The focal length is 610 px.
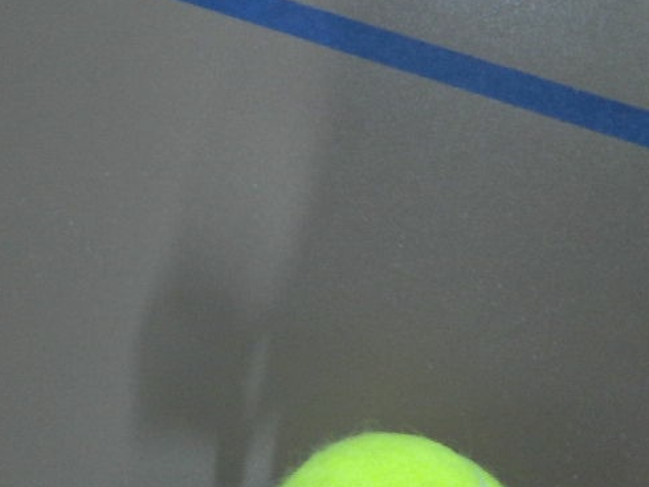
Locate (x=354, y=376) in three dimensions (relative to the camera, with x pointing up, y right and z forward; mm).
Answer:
(-39, 9, 179)

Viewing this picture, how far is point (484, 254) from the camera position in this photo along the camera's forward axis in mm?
177

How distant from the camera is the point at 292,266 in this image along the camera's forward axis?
0.18 m

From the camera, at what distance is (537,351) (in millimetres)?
176

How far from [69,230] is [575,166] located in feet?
0.50

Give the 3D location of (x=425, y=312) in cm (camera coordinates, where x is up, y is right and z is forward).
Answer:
(-2.0, 2.9, 17.8)

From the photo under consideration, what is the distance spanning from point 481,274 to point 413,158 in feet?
0.13

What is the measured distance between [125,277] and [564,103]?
0.14 metres

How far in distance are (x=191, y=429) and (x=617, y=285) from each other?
0.13m

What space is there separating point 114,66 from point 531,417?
162 mm

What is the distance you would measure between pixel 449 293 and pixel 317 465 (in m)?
0.07

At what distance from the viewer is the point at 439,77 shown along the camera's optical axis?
0.18 metres

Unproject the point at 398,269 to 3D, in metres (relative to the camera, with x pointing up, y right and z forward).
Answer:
(-0.008, 0.022, 0.179)

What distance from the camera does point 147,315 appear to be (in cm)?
18.4

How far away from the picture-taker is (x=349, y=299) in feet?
0.59

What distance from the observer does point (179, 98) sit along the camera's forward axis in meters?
0.18

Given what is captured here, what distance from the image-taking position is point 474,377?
177 millimetres

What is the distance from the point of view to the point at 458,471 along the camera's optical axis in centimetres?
13.4
